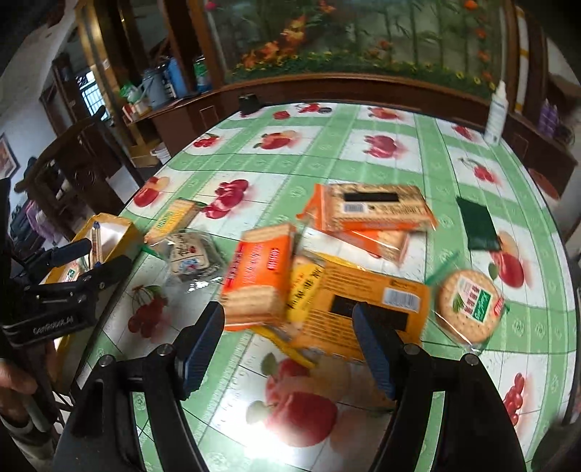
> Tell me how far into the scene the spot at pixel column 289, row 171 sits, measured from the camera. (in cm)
33.4 cm.
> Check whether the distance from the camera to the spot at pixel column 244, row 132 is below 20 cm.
No.
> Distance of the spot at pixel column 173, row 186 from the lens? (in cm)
38.2 cm.
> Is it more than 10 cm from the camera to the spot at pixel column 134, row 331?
Yes.
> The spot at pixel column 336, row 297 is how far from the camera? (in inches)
6.2 in.
